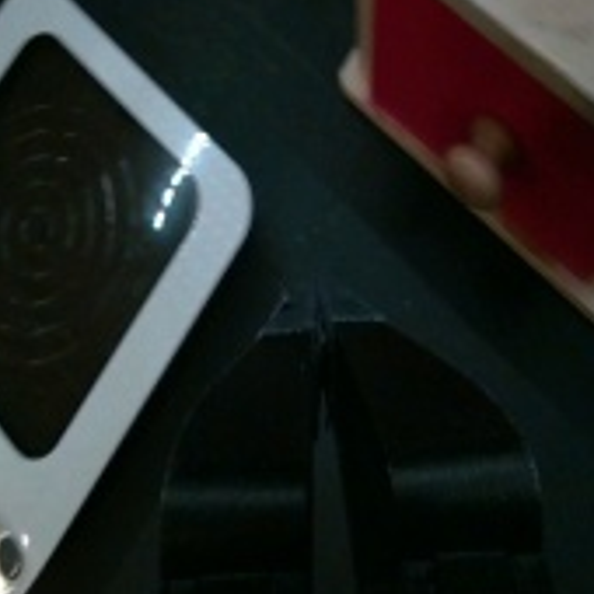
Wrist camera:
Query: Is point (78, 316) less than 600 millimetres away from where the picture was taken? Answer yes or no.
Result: Yes
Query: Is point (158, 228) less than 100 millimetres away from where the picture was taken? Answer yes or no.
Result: No
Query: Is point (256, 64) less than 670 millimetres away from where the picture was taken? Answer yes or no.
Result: Yes
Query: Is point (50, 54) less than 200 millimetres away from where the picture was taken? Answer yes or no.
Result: No
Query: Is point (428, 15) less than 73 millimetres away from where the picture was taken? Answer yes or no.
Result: No
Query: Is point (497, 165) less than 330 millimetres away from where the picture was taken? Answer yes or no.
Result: Yes
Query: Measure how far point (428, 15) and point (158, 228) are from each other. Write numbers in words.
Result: One hundred twenty-eight millimetres
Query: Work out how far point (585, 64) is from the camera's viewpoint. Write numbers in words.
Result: One hundred forty-five millimetres
